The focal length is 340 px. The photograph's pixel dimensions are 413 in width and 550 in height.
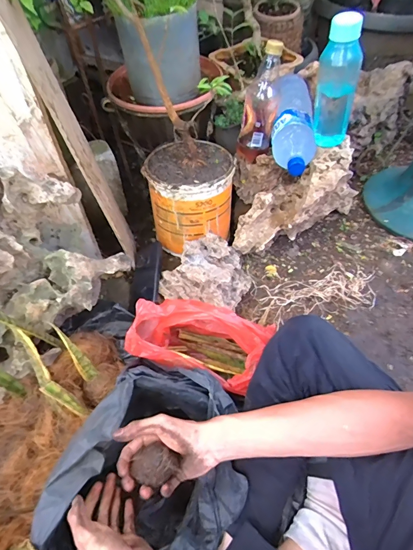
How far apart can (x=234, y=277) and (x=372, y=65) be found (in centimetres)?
104.9

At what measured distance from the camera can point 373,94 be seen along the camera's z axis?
0.91 metres

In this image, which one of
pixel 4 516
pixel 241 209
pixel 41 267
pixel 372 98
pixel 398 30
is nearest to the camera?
pixel 4 516

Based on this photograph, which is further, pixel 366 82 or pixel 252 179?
pixel 366 82

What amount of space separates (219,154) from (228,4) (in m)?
0.58

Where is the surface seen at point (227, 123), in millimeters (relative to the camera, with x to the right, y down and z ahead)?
(45, -328, 743)

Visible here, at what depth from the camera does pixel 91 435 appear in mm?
458

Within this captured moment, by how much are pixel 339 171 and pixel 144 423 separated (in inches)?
22.80

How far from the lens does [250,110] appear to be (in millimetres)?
676

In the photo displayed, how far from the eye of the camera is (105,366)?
1.917ft

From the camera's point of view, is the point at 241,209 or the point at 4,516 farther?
the point at 241,209

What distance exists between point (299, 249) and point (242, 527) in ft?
1.90

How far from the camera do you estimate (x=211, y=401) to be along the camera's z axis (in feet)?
1.80

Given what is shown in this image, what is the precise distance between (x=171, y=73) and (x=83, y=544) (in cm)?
73.8

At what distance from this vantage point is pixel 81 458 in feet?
1.49

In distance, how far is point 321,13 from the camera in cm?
122.5

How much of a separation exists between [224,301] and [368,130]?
64.3 cm

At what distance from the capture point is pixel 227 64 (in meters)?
0.84

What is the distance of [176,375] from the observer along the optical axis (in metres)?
0.58

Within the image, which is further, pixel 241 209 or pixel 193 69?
pixel 241 209

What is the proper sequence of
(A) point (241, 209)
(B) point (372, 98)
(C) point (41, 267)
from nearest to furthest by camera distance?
(C) point (41, 267)
(A) point (241, 209)
(B) point (372, 98)

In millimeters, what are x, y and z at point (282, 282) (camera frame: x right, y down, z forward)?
(173, 17, 782)

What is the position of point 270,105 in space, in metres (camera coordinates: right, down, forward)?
(0.128, -0.342, 0.691)
